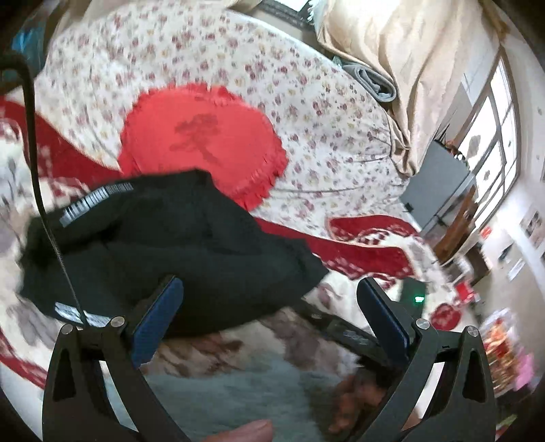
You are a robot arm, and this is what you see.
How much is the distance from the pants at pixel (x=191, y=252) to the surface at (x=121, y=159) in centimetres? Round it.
31 centimeters

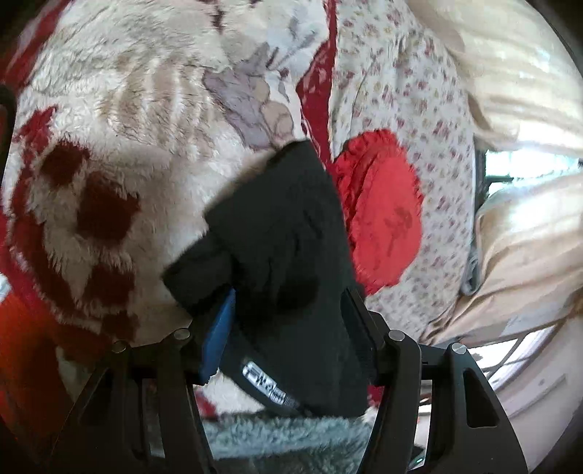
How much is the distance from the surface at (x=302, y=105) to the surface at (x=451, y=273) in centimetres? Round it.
90 centimeters

